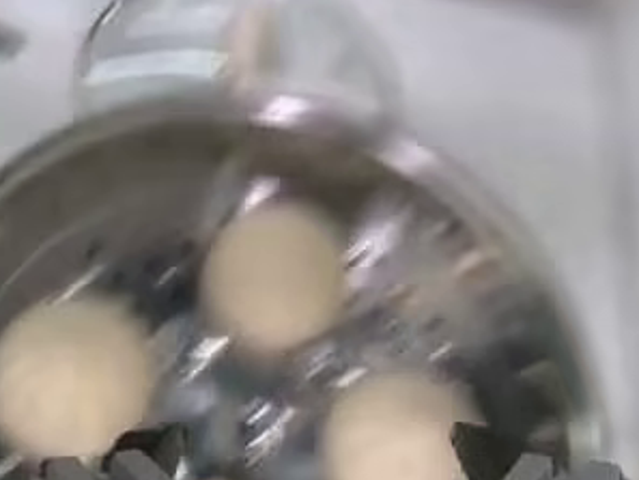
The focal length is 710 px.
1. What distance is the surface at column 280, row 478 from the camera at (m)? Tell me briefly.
The surface at column 280, row 478 sits 0.33 meters from the camera.
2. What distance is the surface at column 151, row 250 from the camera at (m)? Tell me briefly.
The surface at column 151, row 250 sits 0.37 meters from the camera.
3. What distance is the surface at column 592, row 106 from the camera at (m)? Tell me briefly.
The surface at column 592, row 106 sits 0.71 meters from the camera.
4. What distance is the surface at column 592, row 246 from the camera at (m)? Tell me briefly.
The surface at column 592, row 246 sits 0.63 meters from the camera.
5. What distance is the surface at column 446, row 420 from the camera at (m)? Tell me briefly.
The surface at column 446, row 420 sits 0.31 meters from the camera.
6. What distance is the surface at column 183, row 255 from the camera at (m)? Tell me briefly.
The surface at column 183, row 255 sits 0.38 meters from the camera.
